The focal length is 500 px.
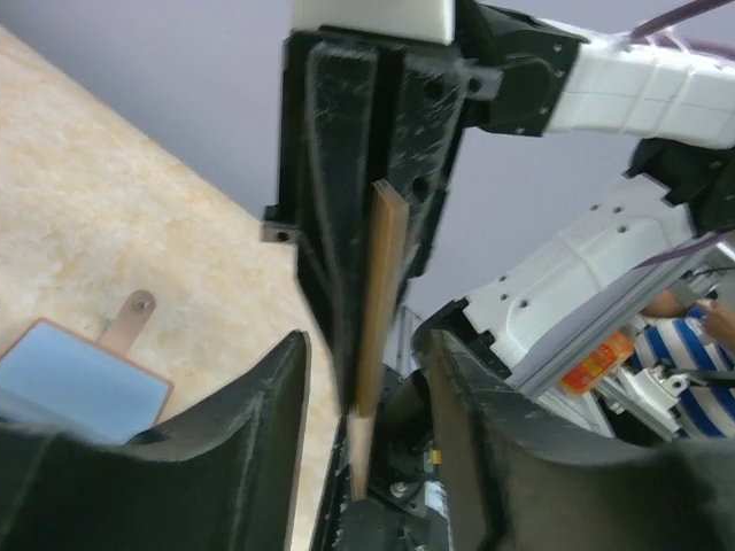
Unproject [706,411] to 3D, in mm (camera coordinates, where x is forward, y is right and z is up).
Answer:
(1424, 983, -395)

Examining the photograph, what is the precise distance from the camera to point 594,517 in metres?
0.044

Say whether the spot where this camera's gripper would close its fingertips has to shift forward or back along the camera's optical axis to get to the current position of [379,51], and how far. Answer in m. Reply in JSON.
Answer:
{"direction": "forward", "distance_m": 0.019}

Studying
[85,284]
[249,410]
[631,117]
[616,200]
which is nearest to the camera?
[249,410]

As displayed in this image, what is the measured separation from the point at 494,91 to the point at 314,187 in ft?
0.261

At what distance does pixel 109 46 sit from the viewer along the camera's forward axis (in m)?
0.704

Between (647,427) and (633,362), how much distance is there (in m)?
0.250

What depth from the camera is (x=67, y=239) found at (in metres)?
0.422

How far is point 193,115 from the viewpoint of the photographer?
0.729 m

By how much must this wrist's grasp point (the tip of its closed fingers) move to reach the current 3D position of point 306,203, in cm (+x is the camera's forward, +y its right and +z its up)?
(4.9, -2.5, 4.8)

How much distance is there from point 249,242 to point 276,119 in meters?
0.205

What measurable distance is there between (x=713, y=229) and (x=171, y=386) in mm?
448

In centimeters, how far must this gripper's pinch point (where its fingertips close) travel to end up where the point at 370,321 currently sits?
2.0

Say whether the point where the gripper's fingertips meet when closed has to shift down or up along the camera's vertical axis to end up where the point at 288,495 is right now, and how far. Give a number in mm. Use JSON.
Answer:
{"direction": "down", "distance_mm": 26}

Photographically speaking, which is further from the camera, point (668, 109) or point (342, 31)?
point (668, 109)

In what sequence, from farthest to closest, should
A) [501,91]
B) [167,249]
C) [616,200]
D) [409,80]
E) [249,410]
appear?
[167,249] → [616,200] → [501,91] → [409,80] → [249,410]

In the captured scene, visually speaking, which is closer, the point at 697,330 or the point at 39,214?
the point at 39,214

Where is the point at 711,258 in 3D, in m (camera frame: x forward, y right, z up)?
(0.911, 0.637, 0.031)

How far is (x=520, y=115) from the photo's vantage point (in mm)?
270

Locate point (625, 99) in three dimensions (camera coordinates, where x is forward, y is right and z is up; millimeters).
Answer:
(315, 165, 113)

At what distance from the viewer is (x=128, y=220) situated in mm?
499

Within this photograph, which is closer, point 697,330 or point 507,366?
point 507,366

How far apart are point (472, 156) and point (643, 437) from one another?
106.7 cm

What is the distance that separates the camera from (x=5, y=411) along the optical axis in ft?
0.894

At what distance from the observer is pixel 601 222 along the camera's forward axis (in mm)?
429

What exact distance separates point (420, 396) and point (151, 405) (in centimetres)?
24.2

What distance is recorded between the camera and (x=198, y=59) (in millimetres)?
700
